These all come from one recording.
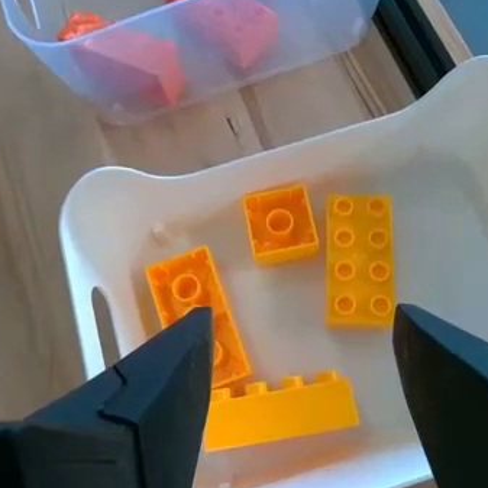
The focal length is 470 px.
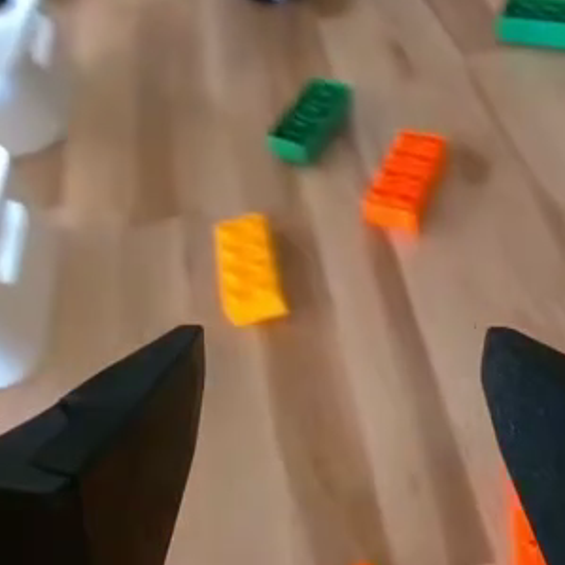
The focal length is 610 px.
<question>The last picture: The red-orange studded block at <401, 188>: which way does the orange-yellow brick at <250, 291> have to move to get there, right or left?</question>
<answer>right</answer>
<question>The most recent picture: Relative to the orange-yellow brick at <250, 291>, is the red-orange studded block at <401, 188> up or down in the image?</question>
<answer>up</answer>
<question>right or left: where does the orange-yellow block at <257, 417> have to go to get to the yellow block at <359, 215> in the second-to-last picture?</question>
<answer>right</answer>
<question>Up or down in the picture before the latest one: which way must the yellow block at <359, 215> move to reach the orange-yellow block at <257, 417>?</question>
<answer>down</answer>
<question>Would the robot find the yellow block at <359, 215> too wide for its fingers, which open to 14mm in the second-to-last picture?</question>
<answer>yes</answer>
